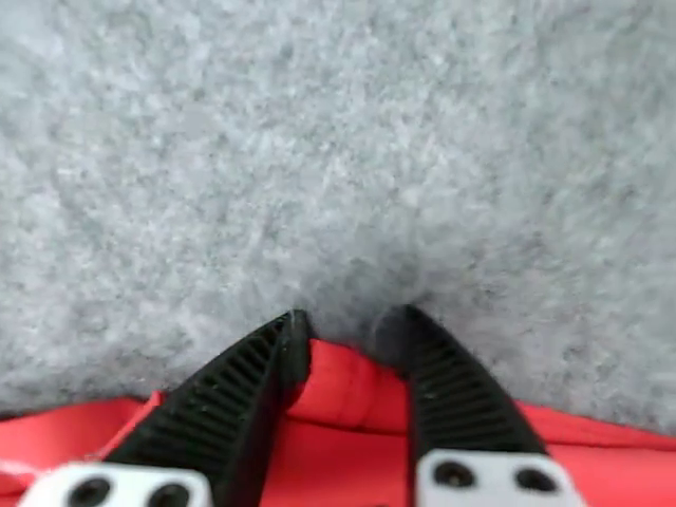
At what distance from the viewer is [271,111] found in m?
0.098

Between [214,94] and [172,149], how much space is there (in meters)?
0.014

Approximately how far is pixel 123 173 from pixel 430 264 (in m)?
0.071

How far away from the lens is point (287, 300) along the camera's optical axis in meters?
0.115

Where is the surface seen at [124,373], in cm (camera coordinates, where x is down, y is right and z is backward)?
(3.1, -5.0, -11.9)

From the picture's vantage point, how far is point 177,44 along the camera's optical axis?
0.304ft

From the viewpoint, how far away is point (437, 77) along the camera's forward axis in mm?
97

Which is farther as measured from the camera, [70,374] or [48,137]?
[70,374]

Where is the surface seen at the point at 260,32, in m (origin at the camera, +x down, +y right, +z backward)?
(-0.041, -0.012, -0.093)

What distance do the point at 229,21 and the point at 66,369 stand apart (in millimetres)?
89

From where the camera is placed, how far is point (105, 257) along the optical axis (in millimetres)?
107

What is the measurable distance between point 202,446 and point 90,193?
0.186 feet

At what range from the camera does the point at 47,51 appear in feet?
0.300

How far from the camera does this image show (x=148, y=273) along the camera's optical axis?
109mm

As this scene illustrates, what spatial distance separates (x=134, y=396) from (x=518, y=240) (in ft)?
0.333

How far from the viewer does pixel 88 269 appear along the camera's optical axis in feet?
0.354

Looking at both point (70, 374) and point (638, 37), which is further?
point (70, 374)

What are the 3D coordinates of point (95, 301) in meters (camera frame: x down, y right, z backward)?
(0.013, -0.053, -0.111)

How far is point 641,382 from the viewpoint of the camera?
134 mm

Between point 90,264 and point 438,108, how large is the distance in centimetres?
8.3
